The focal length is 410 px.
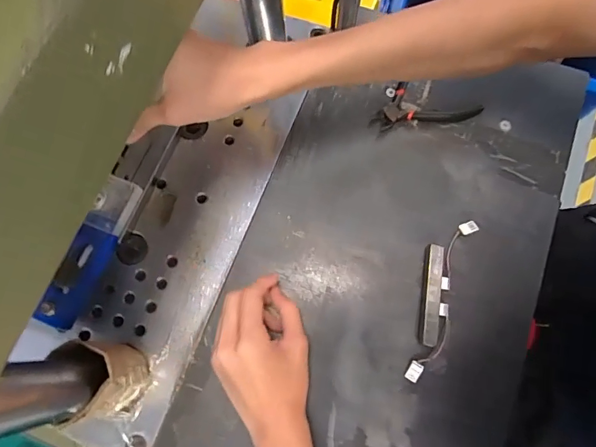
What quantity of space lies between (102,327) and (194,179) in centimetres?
18.0

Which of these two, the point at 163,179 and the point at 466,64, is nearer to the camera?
the point at 466,64

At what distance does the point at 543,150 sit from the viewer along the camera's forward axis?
0.461 metres

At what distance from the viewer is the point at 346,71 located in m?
0.348

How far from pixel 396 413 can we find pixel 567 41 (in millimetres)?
360

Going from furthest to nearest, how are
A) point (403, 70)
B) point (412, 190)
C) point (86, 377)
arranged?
1. point (412, 190)
2. point (403, 70)
3. point (86, 377)

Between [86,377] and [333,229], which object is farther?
[333,229]

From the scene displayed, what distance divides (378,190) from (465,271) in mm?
123

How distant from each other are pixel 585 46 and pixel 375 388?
353 millimetres

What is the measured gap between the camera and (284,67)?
0.334m

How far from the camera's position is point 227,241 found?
1.432ft

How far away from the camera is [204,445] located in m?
0.388

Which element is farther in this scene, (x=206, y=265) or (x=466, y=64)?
(x=206, y=265)

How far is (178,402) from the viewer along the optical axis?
396 mm

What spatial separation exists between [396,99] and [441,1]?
4.91 inches

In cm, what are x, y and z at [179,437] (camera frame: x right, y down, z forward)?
(-11.1, 20.1, 38.8)

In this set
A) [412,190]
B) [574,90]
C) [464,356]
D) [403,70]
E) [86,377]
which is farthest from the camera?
[574,90]

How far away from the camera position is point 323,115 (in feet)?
1.556

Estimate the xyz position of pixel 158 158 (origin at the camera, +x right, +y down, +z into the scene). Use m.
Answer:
(-0.157, -0.073, 0.464)

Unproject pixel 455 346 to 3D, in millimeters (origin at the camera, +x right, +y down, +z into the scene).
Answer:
(155, 121, 407)

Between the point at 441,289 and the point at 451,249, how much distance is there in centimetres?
4.4

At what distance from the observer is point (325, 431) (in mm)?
390

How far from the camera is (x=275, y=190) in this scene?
454 mm
